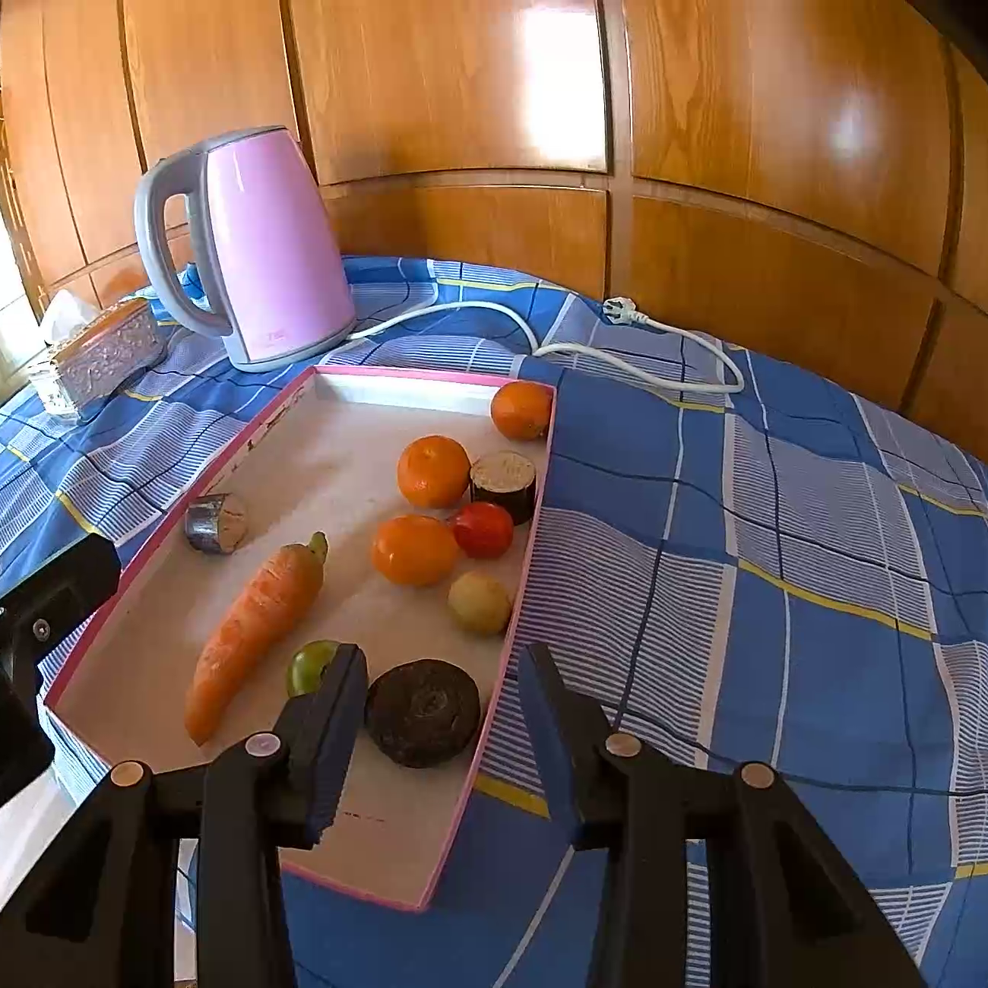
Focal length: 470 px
Prompt: what is distance of the dark chunk seen at (214,521) to the camera
In inches, please. A rough figure will do.
Response: Around 9 in.

Prompt: open gripper how much for the yellow fruit seen at (480,603)? In inches, please. A rough figure will do.
Response: Around 1 in.

Prompt: Could you work out the distance between the green fruit seen at (311,663) and the pink kettle seen at (251,248)? In inches, please. A rough figure will do.
Response: Around 14 in.

Prompt: how far is it the red tomato seen at (484,529) to the pink-rimmed tray seen at (270,434)
In inches, please. A rough figure will do.
Response: Around 7 in.

Prompt: Given the pink kettle seen at (251,248) and the blue checked cloth seen at (794,571), return the one farther from the camera.
Response: The pink kettle.

